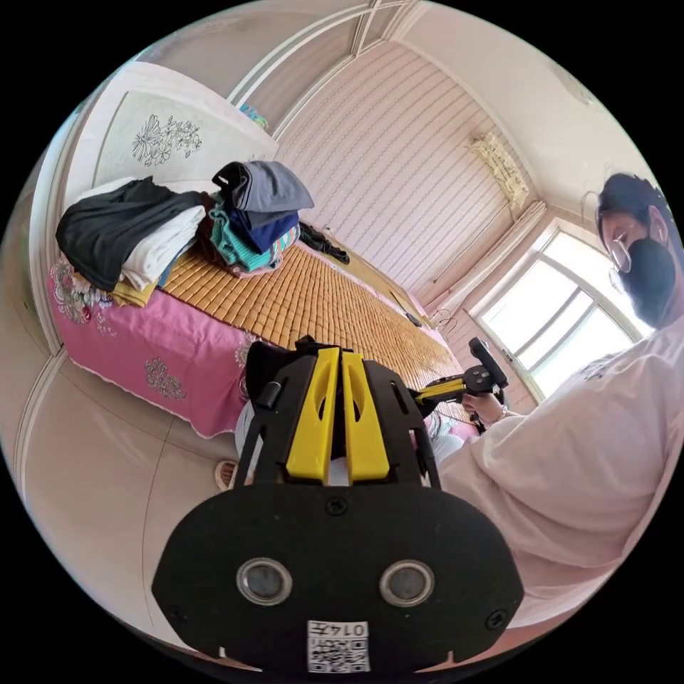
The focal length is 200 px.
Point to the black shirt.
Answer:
(260,363)

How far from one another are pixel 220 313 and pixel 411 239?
2.32 metres

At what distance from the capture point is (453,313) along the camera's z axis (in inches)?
98.46

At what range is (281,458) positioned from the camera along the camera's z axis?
0.06m

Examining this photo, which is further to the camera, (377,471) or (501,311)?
(501,311)

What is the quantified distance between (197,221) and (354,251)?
2.02m

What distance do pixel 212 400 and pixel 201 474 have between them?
0.41 m

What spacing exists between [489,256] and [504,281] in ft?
1.27

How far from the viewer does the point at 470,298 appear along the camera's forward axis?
2343 mm

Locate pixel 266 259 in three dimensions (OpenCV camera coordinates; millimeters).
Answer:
(-224, -255, 514)

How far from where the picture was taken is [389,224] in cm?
195.1

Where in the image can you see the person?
(570,456)

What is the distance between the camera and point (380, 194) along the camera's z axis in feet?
5.63

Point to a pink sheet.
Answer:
(157, 342)

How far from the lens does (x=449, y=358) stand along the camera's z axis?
1551 millimetres

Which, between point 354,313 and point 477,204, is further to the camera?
point 477,204

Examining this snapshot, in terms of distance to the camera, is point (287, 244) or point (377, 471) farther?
point (287, 244)

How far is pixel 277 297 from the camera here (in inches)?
23.05

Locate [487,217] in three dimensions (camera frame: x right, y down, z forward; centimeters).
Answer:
(182.3, -166.8, 182.3)

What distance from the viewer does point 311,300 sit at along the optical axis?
2.352 feet
